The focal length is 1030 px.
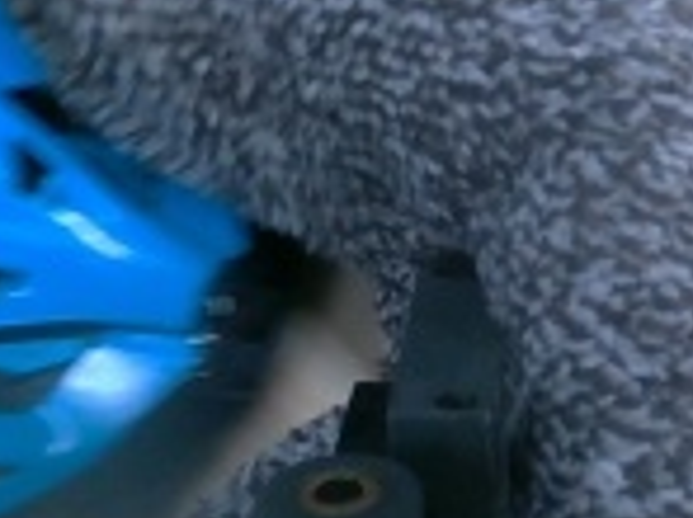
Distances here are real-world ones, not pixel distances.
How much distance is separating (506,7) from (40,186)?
57 millimetres

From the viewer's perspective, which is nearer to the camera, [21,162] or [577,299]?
[577,299]

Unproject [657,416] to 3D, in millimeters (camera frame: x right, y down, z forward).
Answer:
(23, 12, 74)

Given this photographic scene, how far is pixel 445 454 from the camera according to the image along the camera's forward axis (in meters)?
0.071

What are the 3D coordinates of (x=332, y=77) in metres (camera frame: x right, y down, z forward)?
(-0.001, -0.016, 0.092)

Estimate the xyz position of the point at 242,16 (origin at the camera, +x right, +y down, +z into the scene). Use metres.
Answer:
(-0.009, -0.021, 0.093)

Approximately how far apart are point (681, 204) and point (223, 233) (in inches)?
1.77

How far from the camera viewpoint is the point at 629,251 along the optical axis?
3.10 inches

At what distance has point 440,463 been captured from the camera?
0.071 m

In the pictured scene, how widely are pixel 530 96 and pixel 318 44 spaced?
0.77 inches

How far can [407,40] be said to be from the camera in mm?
88

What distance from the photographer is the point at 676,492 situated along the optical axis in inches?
2.82

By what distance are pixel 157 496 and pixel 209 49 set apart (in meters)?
0.060

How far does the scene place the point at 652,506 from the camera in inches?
2.81

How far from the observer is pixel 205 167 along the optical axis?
101mm

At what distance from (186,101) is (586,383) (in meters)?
0.046

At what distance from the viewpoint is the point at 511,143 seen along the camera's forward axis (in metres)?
0.086

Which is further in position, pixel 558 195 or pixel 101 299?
pixel 101 299

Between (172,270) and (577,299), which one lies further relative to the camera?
(172,270)

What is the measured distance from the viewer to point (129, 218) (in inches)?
4.02

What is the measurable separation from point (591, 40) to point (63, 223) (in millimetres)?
61
